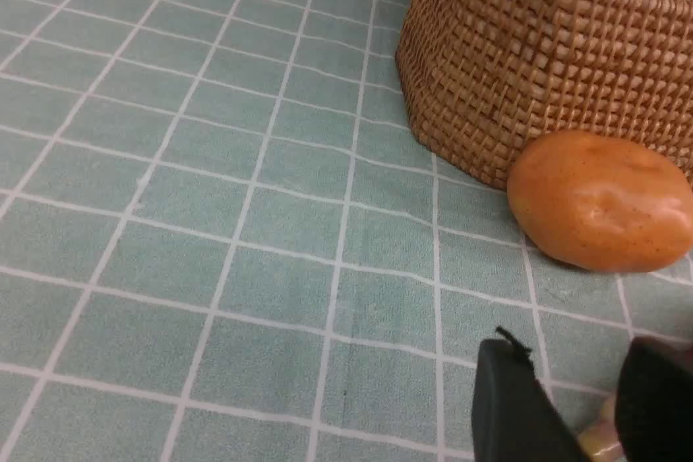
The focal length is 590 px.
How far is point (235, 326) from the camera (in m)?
0.241
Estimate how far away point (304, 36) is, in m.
0.419
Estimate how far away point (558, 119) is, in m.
0.306
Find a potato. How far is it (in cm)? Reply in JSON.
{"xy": [601, 200], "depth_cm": 27.3}
